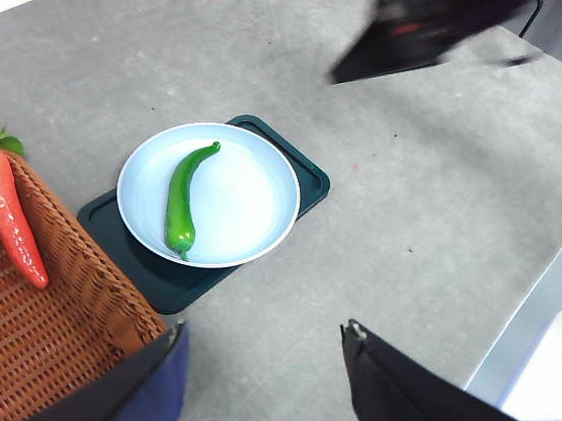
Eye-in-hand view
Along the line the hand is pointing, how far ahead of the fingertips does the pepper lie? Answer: 15.2 in
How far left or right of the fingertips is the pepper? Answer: Left 3.8 in
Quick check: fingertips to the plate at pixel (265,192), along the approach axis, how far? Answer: 17.1 in
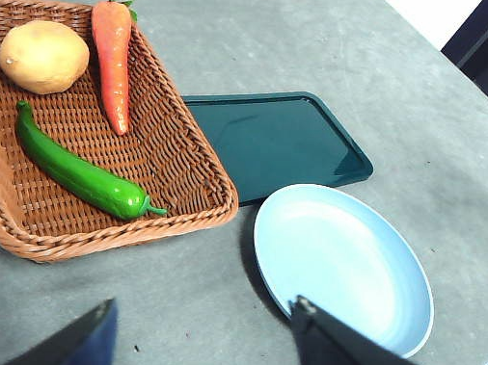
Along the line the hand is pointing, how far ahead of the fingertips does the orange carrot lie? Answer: 14.1 in
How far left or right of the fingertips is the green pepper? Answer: Left 4.0 in
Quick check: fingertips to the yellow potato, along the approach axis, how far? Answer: 12.3 in
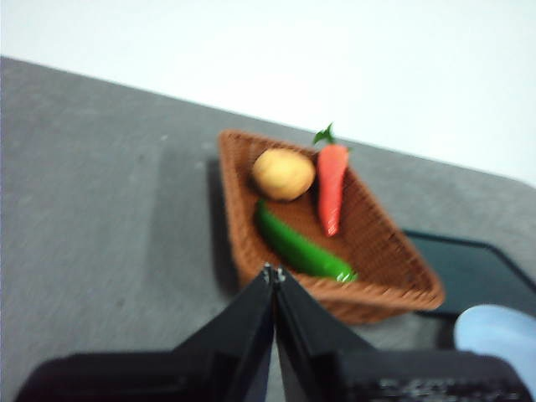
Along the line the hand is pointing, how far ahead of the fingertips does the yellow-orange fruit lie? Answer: 13.1 in
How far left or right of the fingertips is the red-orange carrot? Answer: Right 2.9 in
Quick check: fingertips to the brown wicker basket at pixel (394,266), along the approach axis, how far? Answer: 9.2 in
